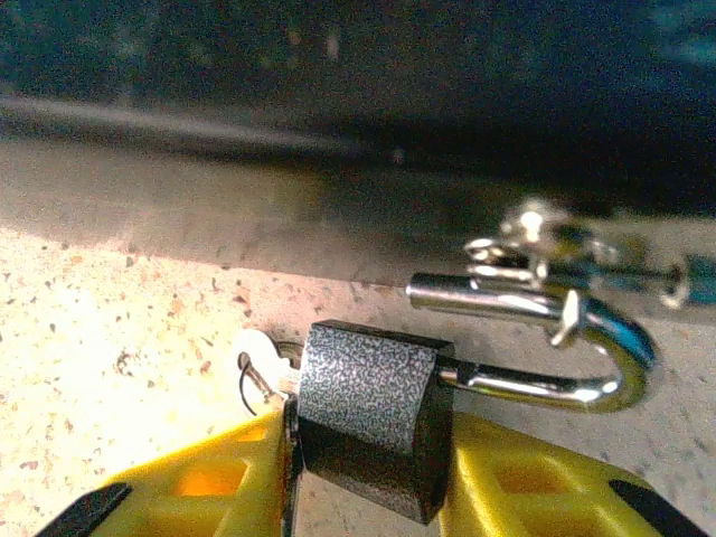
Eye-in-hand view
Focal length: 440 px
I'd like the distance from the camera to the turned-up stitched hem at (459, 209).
can't see any turned-up stitched hem
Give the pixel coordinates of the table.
(112, 324)
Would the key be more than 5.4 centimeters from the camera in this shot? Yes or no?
yes
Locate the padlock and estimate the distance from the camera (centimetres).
(369, 408), 7.8 centimeters
